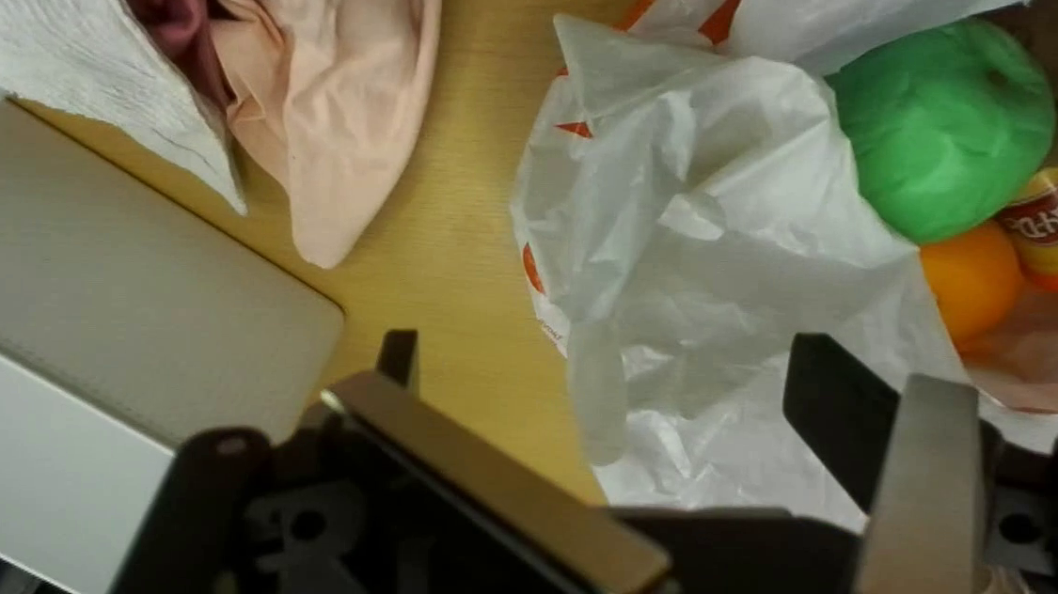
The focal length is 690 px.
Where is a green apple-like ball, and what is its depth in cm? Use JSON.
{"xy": [941, 129], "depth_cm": 21.6}
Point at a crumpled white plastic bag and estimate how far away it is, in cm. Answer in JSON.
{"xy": [698, 294], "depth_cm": 23.3}
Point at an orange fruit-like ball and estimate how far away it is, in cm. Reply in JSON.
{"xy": [971, 280], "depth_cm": 30.2}
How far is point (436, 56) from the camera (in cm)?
36.3
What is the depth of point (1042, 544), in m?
0.11
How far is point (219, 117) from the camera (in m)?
0.36
